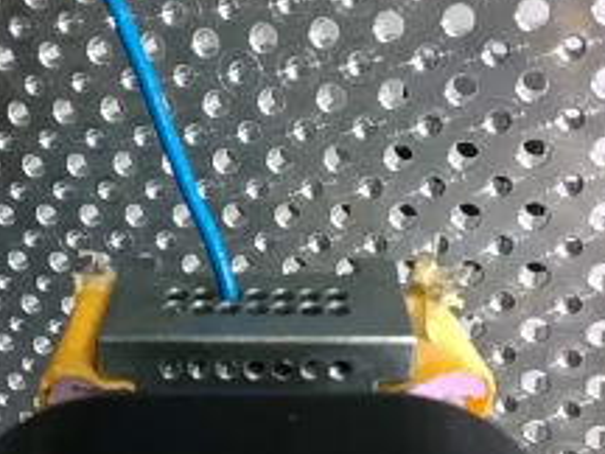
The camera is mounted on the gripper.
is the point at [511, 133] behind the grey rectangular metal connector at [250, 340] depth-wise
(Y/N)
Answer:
Y
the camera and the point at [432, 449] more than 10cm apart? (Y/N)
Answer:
N
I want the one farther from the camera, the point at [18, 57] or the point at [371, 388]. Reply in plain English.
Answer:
In this photo, of the point at [18, 57] and the point at [371, 388], the more distant one is the point at [18, 57].
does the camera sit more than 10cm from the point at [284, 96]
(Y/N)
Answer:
Y
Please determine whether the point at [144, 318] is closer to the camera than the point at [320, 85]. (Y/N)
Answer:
Y
